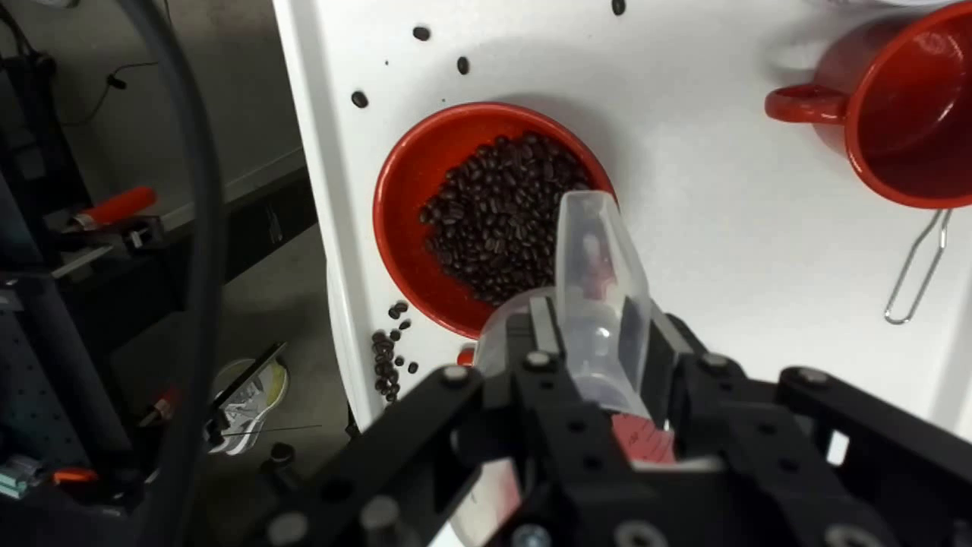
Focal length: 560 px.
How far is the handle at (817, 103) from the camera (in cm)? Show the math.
True size ≈ 4.1 cm
Edge pixels: (765, 102), (846, 105)
Size in pixels = √((846 - 765)² + (105 - 102)²) = 81 px
Distance = focal length × true size / size in pixels = 560 × 4.1 / 81 = 28.3 cm
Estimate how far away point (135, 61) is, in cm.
133.1
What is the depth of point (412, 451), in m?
0.096
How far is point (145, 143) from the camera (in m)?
1.420
